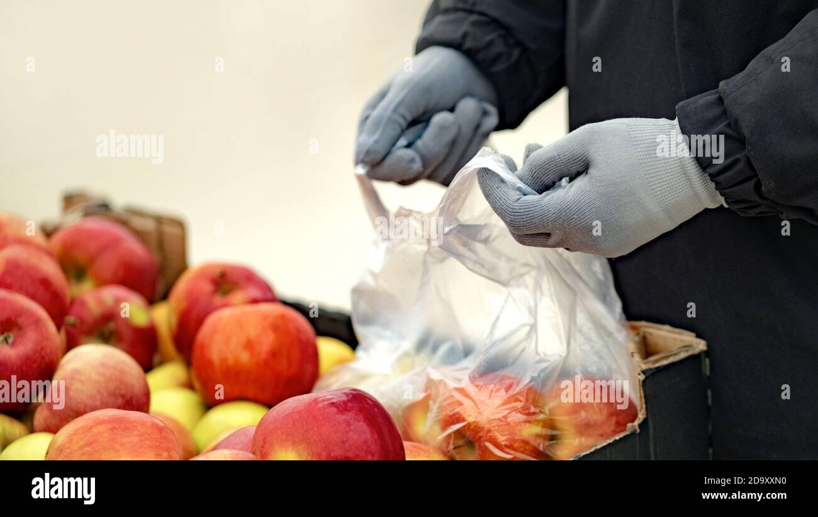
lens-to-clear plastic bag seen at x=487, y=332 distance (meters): 0.90
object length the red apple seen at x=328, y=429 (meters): 0.09
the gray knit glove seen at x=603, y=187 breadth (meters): 0.09
